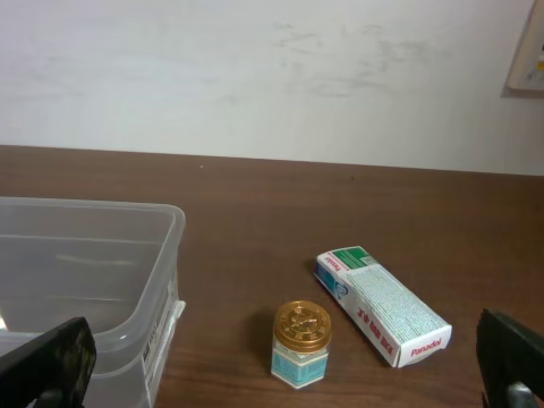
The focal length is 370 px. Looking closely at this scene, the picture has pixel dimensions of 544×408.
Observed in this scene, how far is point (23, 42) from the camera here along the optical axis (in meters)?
0.54

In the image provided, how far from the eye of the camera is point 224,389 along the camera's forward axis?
26.2 cm

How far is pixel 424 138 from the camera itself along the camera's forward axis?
0.60 m

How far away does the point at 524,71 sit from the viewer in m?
0.53

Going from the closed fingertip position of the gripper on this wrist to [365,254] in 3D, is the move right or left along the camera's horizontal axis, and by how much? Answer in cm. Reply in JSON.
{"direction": "right", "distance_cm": 9.2}

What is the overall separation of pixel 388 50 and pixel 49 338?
563mm

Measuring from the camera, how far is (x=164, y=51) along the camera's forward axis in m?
0.54

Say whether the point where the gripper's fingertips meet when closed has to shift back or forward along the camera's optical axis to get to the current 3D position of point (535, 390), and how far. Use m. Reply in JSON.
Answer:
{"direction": "back", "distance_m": 0.027}

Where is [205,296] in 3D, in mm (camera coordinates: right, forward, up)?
(-62, 342, -86)

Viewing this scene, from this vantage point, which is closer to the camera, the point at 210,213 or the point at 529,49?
the point at 210,213

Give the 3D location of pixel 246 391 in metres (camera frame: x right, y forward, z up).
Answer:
(-0.018, 0.261, -0.134)

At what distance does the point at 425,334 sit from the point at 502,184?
427mm

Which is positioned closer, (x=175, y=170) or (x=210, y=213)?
(x=210, y=213)

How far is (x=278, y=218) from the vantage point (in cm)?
46.7

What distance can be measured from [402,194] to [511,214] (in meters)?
0.14

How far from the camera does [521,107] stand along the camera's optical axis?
0.57 meters

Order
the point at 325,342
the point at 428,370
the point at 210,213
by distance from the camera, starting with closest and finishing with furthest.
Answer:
the point at 325,342, the point at 428,370, the point at 210,213

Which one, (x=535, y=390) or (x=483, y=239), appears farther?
(x=483, y=239)

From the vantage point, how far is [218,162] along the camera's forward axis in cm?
60.5

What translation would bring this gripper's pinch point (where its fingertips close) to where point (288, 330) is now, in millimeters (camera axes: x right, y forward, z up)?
(12, 152, -50)

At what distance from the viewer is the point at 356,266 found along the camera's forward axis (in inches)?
13.35

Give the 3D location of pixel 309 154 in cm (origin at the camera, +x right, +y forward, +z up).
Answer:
(6.4, 62.0, 8.3)

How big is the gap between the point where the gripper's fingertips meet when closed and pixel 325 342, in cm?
16.7

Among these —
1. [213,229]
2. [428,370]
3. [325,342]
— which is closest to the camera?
[325,342]

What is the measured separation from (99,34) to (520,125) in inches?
26.07

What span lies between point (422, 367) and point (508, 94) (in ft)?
1.54

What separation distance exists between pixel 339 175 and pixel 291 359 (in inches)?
15.10
